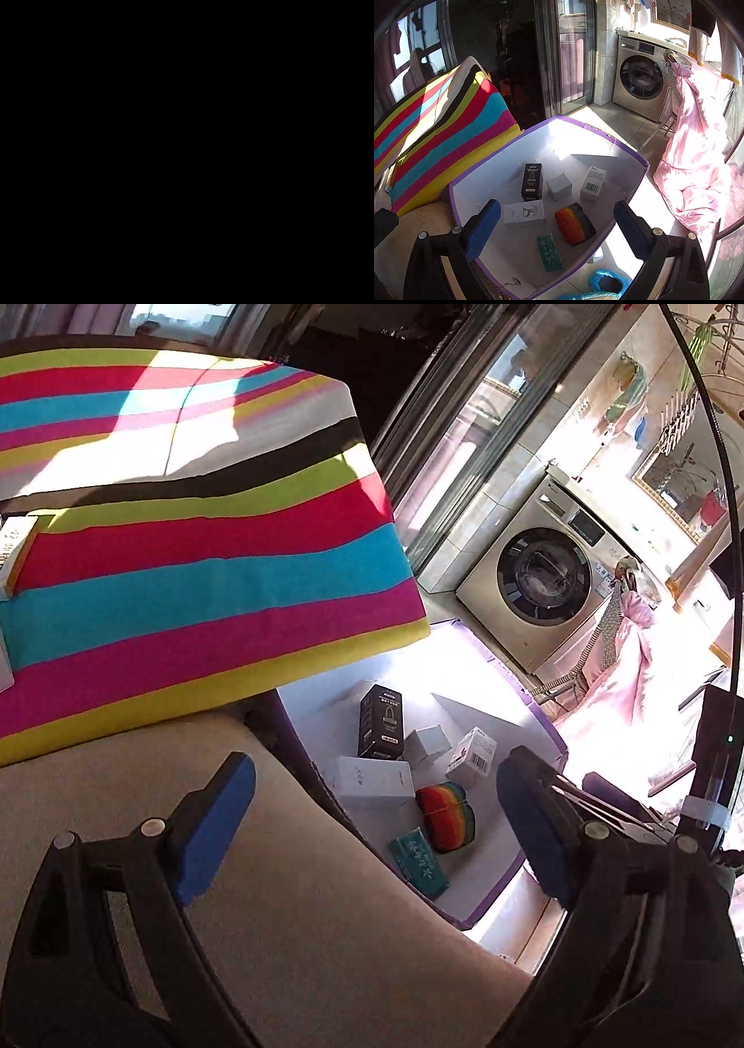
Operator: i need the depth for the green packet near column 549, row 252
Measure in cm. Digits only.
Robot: 21.1
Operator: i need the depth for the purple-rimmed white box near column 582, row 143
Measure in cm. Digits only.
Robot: 33.9
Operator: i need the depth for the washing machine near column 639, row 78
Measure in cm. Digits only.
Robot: 107.5
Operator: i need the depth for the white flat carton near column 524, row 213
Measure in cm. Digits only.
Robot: 25.6
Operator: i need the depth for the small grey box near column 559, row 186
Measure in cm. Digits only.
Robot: 29.1
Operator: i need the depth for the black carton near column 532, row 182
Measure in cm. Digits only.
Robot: 30.2
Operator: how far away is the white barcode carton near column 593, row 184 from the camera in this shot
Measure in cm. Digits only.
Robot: 28.7
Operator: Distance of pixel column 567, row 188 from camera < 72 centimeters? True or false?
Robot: True
